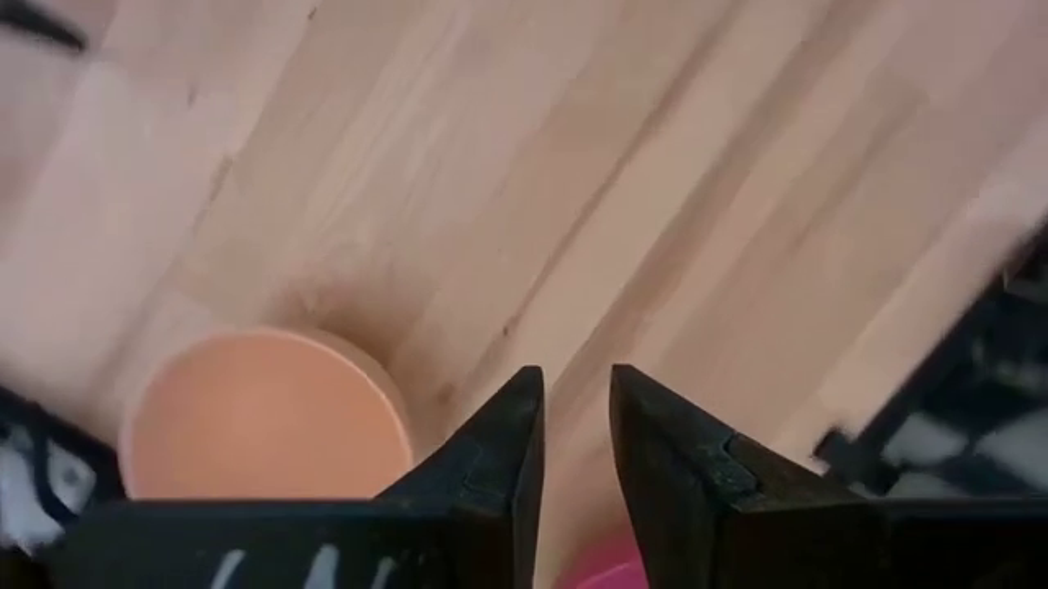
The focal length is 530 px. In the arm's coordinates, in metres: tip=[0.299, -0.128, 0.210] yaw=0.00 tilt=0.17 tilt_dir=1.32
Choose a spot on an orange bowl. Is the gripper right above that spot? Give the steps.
Orange bowl: pixel (264, 419)
Spot straight below the gripper: (530, 265)
Offset right in the image ≈ -0.172 m
Offset up in the image ≈ -0.099 m
Image right, in the arm's axes = (cos(yaw), sin(yaw)) = (cos(0.00), sin(0.00)) = (1.000, 0.000)
Image up, in the arm's axes = (-sin(yaw), cos(yaw)) = (0.000, 1.000)
Move = offset right × image right + offset up × image up = -0.172 × (1.000, 0.000) + (-0.099) × (0.000, 1.000) = (-0.172, -0.099) m
New position = tip + move = (0.299, -0.128) + (-0.172, -0.099) = (0.127, -0.227) m
Distance to move = √((-0.172)² + (-0.099)²) = 0.198 m
Lined up (within 0.02 m)? 0.198 ≥ 0.02, so no
